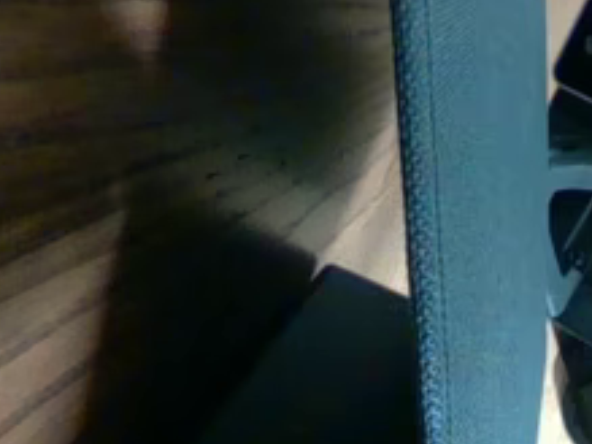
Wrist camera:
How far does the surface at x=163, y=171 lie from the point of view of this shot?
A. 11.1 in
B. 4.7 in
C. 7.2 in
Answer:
B
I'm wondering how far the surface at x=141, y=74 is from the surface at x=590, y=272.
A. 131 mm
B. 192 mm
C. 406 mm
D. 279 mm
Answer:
D
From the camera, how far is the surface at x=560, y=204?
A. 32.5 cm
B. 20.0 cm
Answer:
A
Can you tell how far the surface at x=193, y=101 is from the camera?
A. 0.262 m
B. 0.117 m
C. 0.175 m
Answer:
B
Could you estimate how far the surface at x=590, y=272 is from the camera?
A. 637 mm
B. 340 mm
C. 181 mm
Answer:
B
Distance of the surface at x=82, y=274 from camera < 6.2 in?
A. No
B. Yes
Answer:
B
